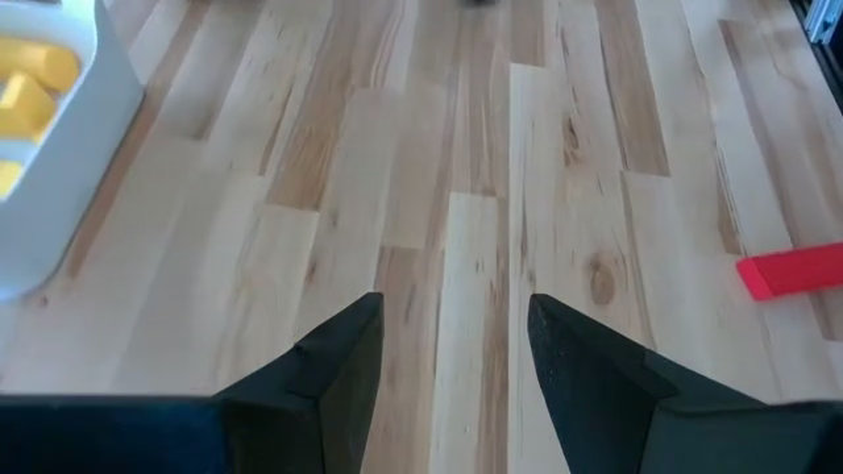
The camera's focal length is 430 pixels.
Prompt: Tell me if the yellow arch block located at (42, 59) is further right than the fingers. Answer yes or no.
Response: No.

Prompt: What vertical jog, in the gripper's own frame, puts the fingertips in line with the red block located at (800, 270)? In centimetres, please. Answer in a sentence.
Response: The up/down move of the end effector in its own frame that lines it up with the red block located at (800, 270) is 6.6 cm down.

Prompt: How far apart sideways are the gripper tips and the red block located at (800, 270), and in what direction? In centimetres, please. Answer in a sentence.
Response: The arm's lateral step to align the jaws with the red block located at (800, 270) is 25.4 cm right.

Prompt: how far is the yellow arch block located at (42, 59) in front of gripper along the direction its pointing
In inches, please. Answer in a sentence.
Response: To be level with the yellow arch block located at (42, 59), the gripper must still advance 8.7 in.

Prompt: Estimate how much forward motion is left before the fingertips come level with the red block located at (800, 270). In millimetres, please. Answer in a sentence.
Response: The approach-axis offset between the TCP and the red block located at (800, 270) is 177 mm.

